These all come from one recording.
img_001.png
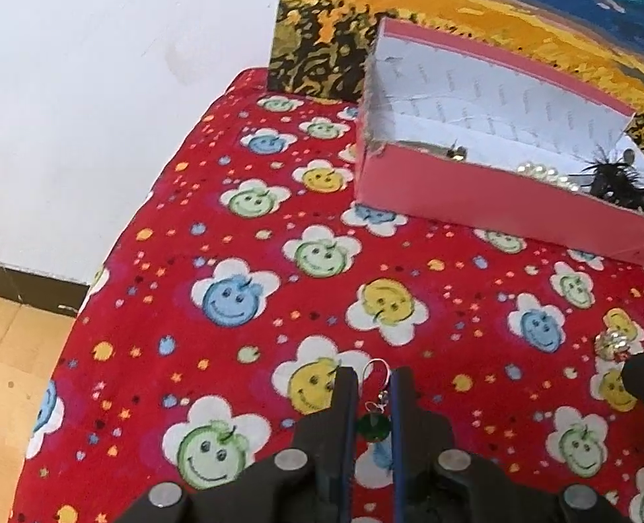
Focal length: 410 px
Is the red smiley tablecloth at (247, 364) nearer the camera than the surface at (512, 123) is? yes
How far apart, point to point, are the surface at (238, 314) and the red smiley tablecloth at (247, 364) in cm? 2.6 cm
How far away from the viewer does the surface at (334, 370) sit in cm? 17.0 cm
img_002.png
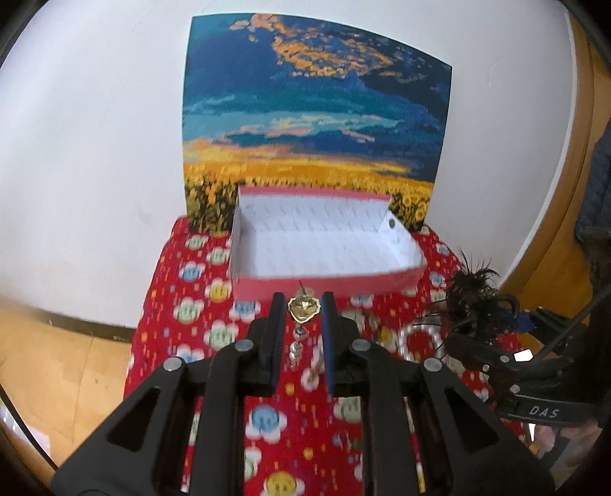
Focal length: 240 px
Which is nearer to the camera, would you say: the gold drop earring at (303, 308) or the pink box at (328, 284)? the gold drop earring
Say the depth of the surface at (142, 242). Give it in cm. 44.9 cm
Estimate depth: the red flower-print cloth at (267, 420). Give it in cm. 17.5 cm
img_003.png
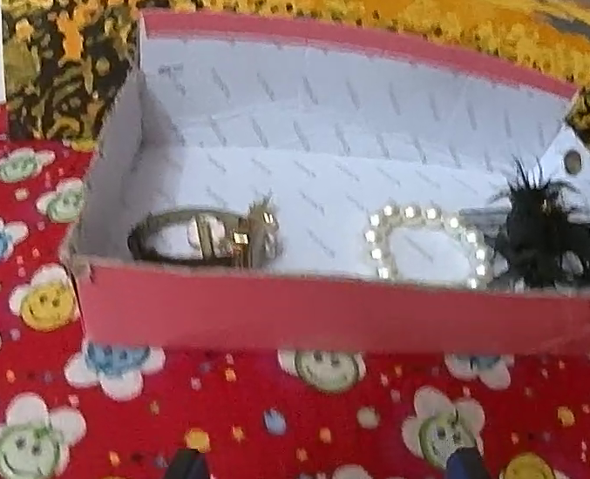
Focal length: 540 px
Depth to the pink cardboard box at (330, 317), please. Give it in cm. 20.4 cm
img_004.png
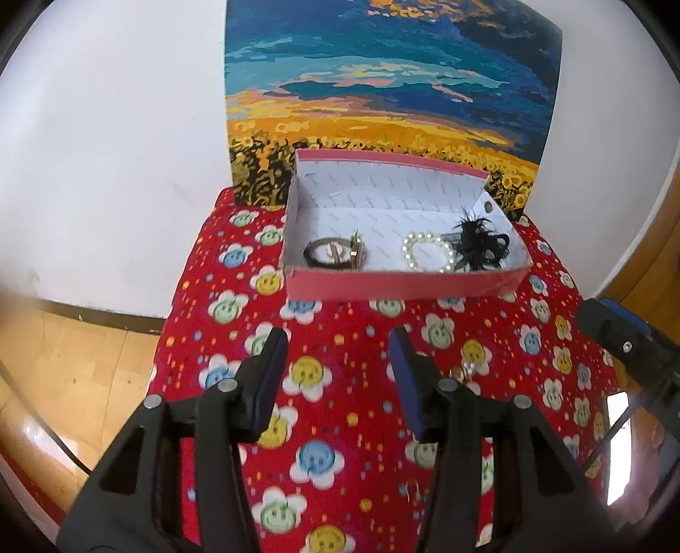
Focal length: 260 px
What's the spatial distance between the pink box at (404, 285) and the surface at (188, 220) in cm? 41.2 cm
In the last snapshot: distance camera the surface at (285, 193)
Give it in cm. 35.4 cm
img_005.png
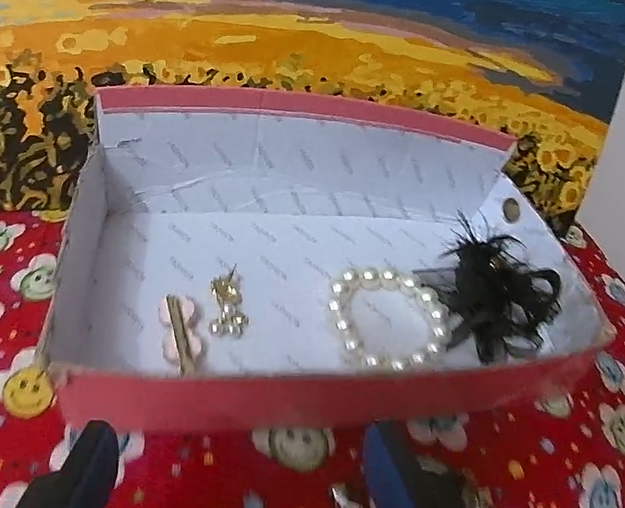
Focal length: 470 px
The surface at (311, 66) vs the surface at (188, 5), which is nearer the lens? the surface at (188, 5)
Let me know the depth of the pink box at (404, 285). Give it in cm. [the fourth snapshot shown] 23.7 cm
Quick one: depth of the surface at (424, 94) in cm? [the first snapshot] 35.1 cm
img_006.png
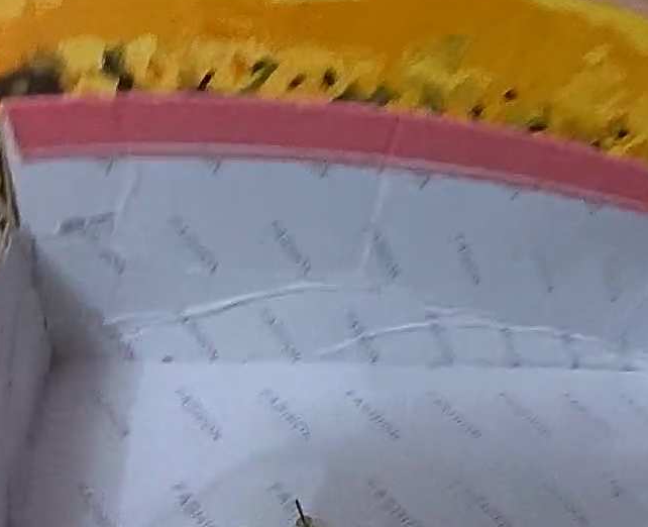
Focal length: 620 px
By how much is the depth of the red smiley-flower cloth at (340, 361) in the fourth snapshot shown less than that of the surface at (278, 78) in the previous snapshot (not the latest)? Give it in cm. 6.3 cm
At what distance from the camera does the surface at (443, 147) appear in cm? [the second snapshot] 44.0 cm
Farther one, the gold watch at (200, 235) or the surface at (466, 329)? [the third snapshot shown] the gold watch at (200, 235)
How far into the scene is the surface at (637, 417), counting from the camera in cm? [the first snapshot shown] 15.8 cm
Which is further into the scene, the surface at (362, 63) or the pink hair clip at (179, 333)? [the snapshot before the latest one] the surface at (362, 63)
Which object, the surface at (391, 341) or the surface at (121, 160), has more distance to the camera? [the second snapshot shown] the surface at (121, 160)
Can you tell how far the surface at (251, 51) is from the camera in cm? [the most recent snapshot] 15.4 cm
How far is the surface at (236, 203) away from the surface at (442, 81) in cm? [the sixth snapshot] 6.5 cm
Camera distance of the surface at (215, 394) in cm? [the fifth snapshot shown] 16.3 cm
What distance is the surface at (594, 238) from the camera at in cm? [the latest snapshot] 17.8 cm
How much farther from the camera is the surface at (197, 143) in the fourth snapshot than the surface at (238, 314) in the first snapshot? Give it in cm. 15.2 cm
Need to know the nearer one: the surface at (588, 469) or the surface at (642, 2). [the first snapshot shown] the surface at (588, 469)
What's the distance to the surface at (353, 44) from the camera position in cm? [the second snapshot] 27.8 cm
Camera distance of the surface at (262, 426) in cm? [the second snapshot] 16.9 cm
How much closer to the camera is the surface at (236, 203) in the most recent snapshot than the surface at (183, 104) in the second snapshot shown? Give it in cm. 12.8 cm
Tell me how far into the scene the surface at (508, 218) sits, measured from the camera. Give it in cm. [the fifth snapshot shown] 32.4 cm
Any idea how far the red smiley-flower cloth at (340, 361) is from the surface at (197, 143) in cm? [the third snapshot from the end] 37.6 cm
